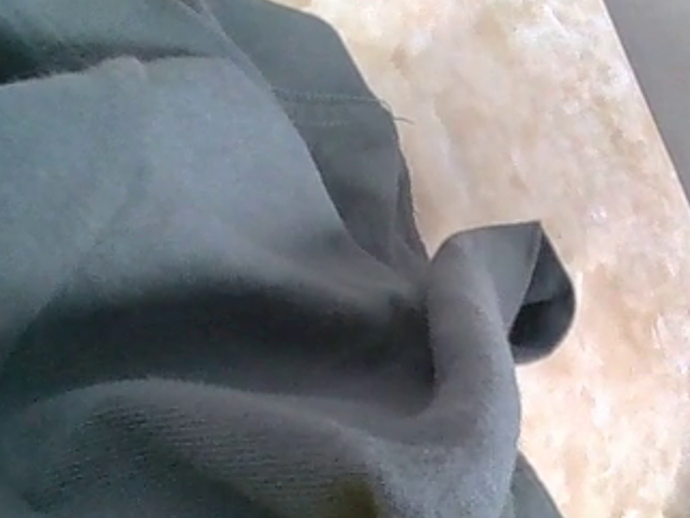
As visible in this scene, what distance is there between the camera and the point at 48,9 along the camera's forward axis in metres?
0.159

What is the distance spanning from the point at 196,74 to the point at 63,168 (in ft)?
0.133

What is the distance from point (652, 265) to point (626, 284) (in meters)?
0.043

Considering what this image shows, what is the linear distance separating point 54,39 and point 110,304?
6.2 cm

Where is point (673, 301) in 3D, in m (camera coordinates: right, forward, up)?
(0.182, 0.455, -0.024)

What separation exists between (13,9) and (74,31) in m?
0.010

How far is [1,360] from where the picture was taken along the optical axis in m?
0.107

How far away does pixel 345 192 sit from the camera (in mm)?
239

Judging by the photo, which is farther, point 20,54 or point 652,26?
point 652,26

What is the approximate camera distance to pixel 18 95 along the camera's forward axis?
0.392 feet

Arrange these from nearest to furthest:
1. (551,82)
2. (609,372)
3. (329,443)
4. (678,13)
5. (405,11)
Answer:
(329,443) < (405,11) < (609,372) < (551,82) < (678,13)

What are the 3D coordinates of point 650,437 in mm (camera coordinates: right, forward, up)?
(143, 382, -83)

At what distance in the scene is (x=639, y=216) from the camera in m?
0.452

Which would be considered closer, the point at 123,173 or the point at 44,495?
the point at 44,495

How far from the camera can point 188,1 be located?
182mm

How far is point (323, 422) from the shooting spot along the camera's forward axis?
0.092 m

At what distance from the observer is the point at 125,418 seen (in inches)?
3.90
